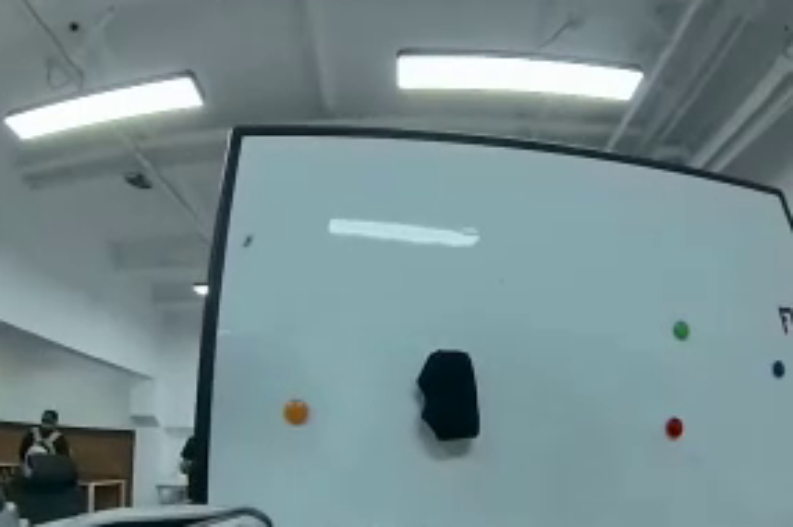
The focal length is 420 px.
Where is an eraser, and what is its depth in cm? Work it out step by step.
Pixel: (450, 395)
Endpoints: (447, 350), (447, 442)
Span in pixels = 442 - 350 = 92 px
True span ≈ 11.4 cm
Depth = focal length · true span / span in pixels = 420 · 11.4 / 92 = 52.0 cm
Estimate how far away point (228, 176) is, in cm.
61.1
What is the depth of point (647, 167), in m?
0.725
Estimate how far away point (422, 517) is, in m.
0.497
